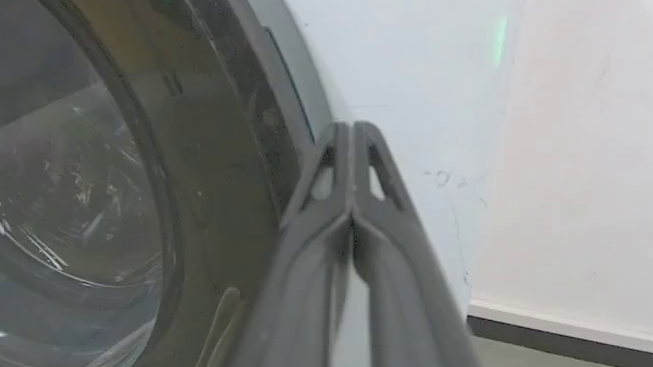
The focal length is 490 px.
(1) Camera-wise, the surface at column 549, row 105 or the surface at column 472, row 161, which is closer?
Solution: The surface at column 472, row 161
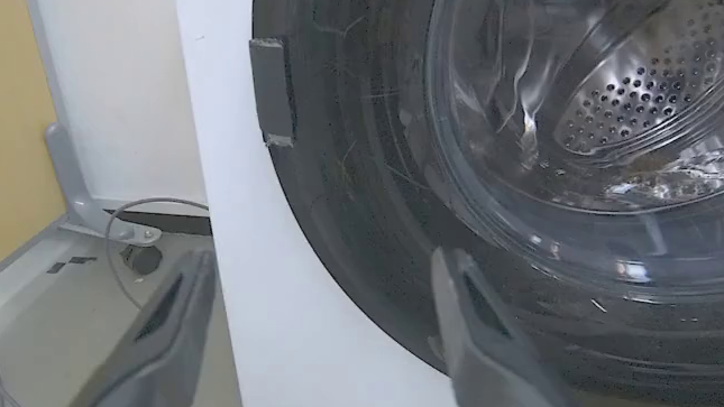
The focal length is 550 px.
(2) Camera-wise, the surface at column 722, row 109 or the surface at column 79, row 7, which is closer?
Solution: The surface at column 722, row 109
